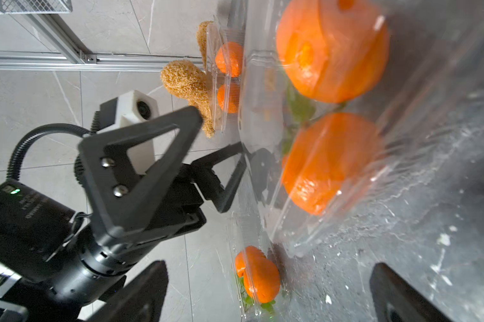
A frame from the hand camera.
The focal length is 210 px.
1. Is 200 millimetres more than the distance from the fingertips to the container at (223, 58)?
no
